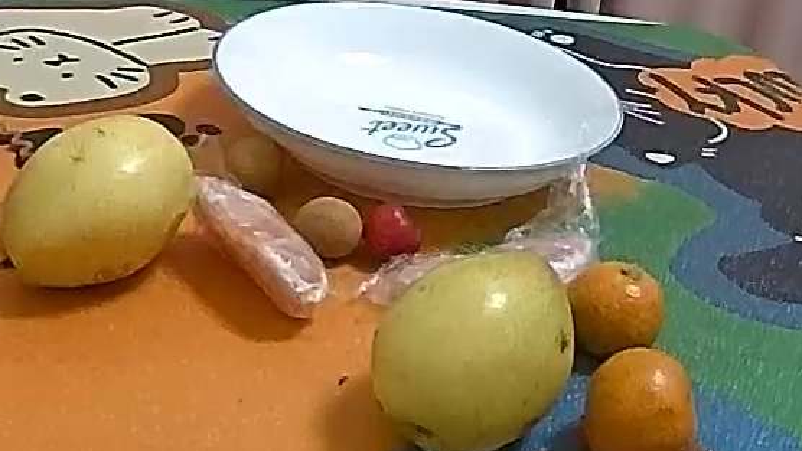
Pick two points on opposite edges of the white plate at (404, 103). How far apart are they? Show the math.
Physical size ≈ 19.3 cm
Opposite edges: (216, 68), (610, 139)
Size in pixels = √((610 - 216)² + (139 - 68)²) = 400 px
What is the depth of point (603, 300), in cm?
40.0
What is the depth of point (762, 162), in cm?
60.7
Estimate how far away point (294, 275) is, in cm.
39.1
